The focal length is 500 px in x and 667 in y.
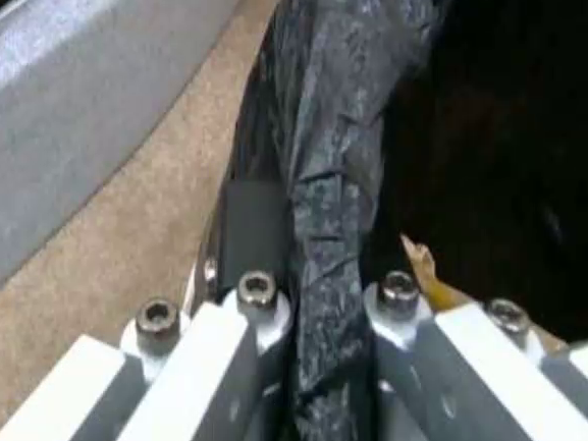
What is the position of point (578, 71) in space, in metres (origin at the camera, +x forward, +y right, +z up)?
(0.208, 0.114, 0.046)

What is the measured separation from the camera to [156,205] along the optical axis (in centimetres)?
52.9

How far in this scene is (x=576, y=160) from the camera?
0.227m

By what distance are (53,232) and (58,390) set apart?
1.509 feet

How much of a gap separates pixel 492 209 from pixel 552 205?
0.025 m

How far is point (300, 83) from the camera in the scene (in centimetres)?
10.7

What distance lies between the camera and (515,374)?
0.255 ft

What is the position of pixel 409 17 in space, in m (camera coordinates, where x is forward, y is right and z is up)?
(0.110, 0.025, 0.034)

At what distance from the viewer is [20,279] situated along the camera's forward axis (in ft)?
1.520

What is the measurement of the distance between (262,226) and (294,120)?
18 millimetres

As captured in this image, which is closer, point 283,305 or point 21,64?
point 283,305

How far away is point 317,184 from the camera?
9.9 centimetres

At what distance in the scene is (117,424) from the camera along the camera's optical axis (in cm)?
7.6

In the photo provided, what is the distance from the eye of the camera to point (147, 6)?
1.484 feet

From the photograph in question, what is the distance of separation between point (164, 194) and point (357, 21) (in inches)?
18.02

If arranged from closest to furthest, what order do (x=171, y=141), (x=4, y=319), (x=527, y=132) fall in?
(x=527, y=132) < (x=4, y=319) < (x=171, y=141)

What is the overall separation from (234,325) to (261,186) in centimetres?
3.1

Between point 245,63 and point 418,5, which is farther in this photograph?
point 245,63

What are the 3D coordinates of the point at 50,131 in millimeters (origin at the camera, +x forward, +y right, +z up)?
(408, -210, 57)

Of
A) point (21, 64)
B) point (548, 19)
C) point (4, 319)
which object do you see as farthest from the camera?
point (4, 319)

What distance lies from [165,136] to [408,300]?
510 mm

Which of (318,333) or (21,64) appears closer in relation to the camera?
(318,333)

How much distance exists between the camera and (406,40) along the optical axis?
0.110m
